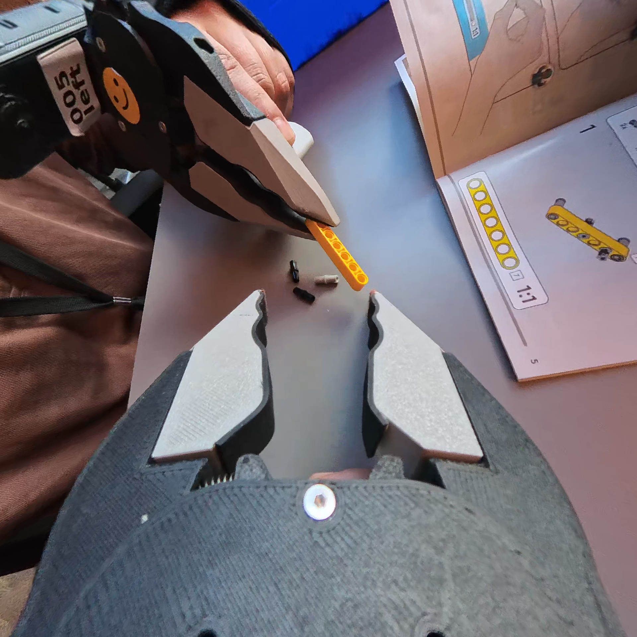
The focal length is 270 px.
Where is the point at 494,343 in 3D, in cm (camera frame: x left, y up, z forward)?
(-8.3, -1.2, 12.6)

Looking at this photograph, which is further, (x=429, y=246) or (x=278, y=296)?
(x=278, y=296)

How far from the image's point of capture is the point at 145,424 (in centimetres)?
6.7

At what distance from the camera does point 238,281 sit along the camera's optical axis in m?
0.214

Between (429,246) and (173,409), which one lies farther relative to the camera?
(429,246)

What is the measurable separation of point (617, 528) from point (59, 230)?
406 mm

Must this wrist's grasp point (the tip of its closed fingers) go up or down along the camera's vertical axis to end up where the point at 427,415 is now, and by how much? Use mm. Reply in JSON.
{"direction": "down", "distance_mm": 40}

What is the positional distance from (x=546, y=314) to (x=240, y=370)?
0.131 meters

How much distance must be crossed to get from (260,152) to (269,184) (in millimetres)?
15

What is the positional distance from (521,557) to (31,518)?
337mm

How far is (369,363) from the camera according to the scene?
9.0 cm

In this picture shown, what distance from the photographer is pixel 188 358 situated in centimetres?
8.9

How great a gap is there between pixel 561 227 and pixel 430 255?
0.187 ft

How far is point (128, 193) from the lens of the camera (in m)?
0.468

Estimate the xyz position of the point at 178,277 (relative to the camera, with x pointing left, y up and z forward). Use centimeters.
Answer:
(13.1, 3.8, 25.0)

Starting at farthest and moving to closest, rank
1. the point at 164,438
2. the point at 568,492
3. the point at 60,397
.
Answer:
1. the point at 60,397
2. the point at 568,492
3. the point at 164,438

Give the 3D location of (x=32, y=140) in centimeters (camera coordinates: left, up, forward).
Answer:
(14.2, 8.8, 13.3)

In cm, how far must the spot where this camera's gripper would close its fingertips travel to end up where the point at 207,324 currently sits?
10.9

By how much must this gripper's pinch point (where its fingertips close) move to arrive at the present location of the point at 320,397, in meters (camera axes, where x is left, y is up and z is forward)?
(-0.001, -0.060, 0.002)

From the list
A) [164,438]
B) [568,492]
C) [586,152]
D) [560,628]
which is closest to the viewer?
[560,628]

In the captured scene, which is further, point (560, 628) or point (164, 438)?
point (164, 438)

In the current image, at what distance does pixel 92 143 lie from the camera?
0.311 meters

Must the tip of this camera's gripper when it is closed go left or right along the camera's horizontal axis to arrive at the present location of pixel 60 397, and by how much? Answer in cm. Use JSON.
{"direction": "left", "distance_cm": 22.0}

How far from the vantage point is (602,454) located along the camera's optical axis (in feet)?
0.327

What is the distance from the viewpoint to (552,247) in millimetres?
124

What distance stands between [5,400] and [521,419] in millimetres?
334

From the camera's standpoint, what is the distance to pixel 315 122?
234 mm
